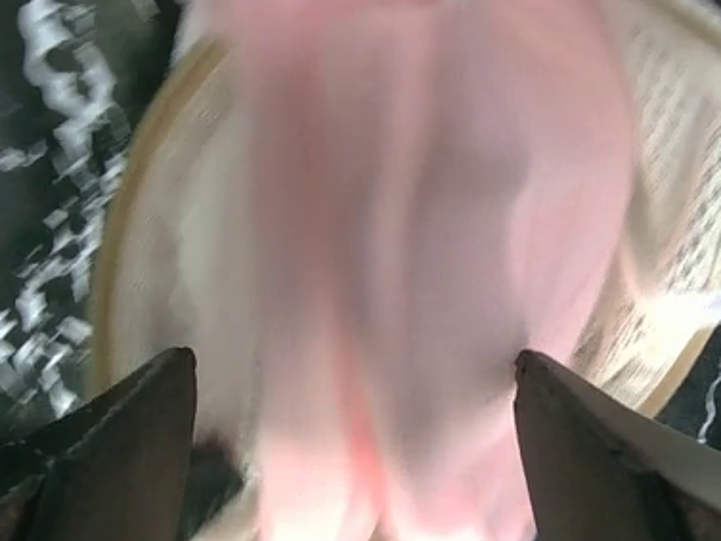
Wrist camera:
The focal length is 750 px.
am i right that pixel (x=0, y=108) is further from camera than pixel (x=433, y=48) Yep
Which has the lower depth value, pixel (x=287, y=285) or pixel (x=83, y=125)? Pixel (x=287, y=285) sits closer.
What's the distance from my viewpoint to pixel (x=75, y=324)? Approximately 29.3 cm.
